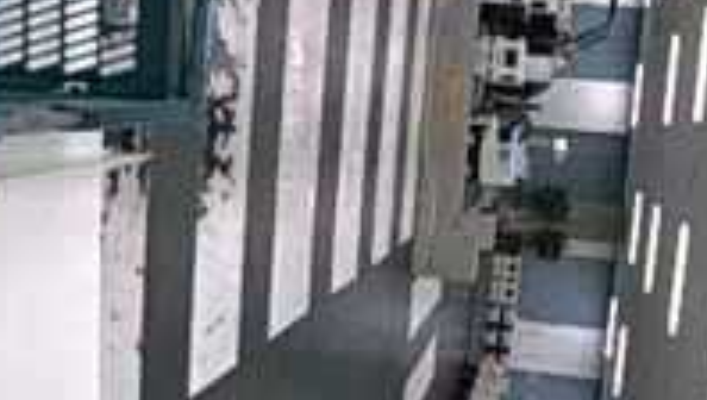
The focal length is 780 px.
* **how much farther the spot at (469, 208) is than the spot at (208, 212) (cm):** 702
* **direct distance the spot at (390, 19)–the spot at (583, 258) (cm):** 998
* **the spot at (294, 162)-to-spot at (583, 258) depth gap (cm):** 1038
* **viewer distance to the spot at (469, 383) (cm):** 1247
* **camera depth of the spot at (619, 130) (cm):** 1357
* **the spot at (390, 19) camera distance (cm):** 500
